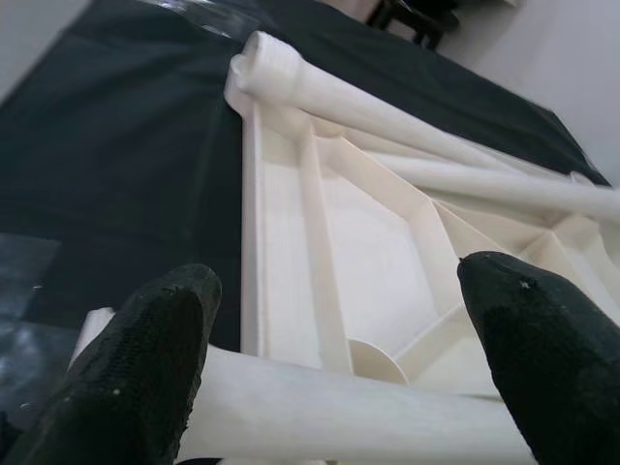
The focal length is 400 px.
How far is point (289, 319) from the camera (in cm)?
25.5
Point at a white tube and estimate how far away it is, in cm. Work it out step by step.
Position in the image: (498, 184)
Opposite edges: (495, 199), (500, 173)
Size in pixels = sqrt((500 - 495)^2 + (199 - 173)^2) = 26 px
Real size ≈ 2.9 cm
Depth = focal length * real size / size in pixels = 400 * 2.9 / 26 = 44.6 cm
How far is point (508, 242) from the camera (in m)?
0.419
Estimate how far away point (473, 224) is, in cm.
40.9
